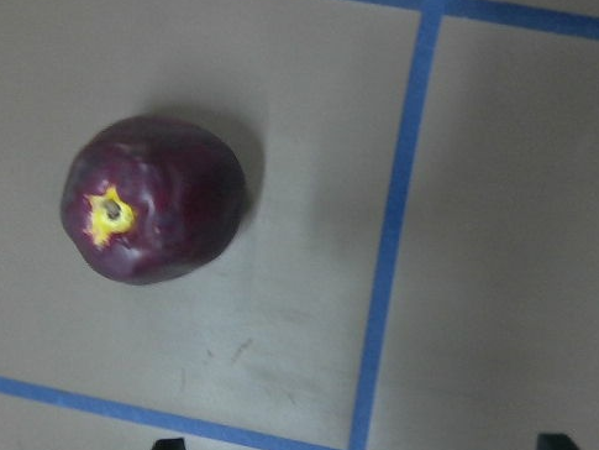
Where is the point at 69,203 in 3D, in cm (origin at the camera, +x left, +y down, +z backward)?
(9.2, -0.9, -23.2)

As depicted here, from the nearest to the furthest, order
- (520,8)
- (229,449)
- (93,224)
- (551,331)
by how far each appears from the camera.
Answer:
(93,224) → (520,8) → (551,331) → (229,449)

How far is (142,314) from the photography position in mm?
314

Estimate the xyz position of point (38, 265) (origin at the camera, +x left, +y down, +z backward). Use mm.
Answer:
(143, 22, -317)

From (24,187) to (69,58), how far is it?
7.3 centimetres

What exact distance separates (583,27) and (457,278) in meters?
0.132

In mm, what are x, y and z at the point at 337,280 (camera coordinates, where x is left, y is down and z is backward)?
(-20, 29, -298)

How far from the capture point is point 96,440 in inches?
12.96

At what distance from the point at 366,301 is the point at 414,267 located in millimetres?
31

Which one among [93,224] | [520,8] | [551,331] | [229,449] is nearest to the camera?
[93,224]

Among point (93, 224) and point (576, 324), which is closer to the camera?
point (93, 224)

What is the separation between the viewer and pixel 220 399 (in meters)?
0.316

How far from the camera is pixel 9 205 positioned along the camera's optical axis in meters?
0.314

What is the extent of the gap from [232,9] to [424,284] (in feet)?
0.549

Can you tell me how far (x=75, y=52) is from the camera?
29.7 cm

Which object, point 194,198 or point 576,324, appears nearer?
point 194,198

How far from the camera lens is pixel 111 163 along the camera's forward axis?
0.227m

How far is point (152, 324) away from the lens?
12.36 inches

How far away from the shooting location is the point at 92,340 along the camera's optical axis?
0.320 metres

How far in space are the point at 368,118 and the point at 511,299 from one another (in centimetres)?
11.7

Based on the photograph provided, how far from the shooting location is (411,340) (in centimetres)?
29.8

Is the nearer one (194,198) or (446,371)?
(194,198)

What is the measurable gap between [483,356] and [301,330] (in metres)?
0.096
